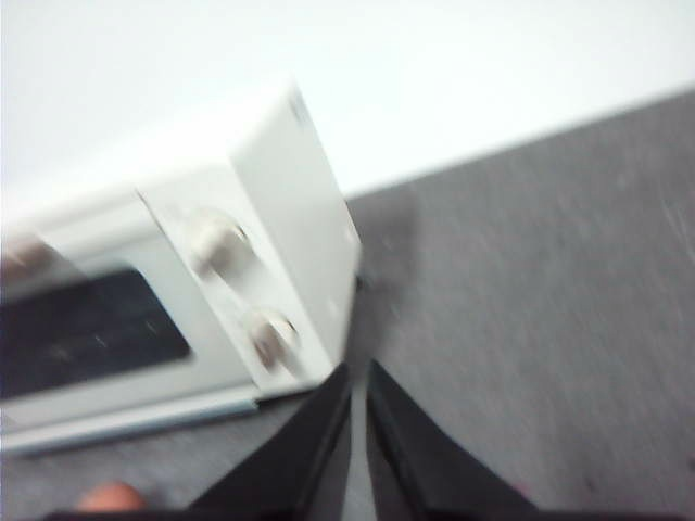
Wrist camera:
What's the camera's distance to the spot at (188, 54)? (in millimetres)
around 655 millimetres
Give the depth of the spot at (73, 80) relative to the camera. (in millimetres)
around 679 millimetres
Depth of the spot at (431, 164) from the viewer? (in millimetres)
around 718 millimetres
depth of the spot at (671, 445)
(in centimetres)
around 25.9 centimetres
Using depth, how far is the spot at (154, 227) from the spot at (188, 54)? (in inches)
around 17.4 inches
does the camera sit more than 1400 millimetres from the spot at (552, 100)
no
